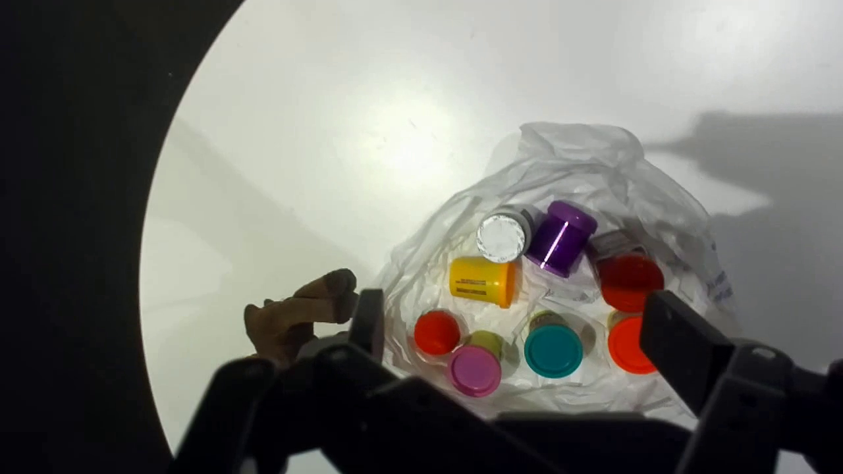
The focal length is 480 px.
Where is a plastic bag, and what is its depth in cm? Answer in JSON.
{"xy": [581, 165], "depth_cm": 44.4}
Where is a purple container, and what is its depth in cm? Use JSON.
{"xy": [569, 226], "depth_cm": 42.3}
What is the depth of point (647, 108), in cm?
42.6
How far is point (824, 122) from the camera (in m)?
0.399
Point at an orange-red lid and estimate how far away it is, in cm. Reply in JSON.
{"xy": [630, 274], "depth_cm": 35.5}
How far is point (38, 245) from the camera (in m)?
1.565
